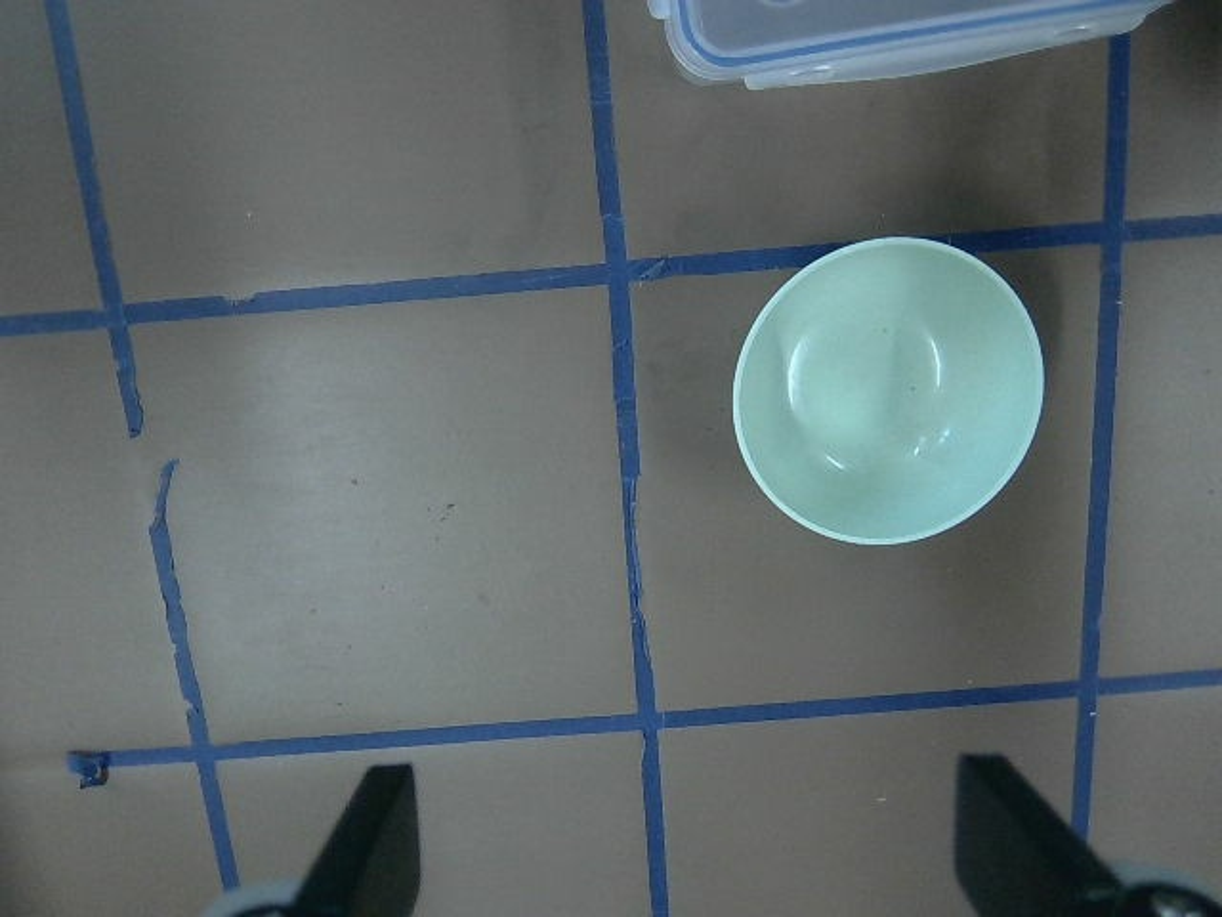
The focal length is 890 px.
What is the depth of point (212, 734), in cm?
49.0
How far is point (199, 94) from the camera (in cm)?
41.1
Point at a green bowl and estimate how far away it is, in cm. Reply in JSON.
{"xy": [888, 381], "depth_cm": 43.8}
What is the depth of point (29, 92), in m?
0.411
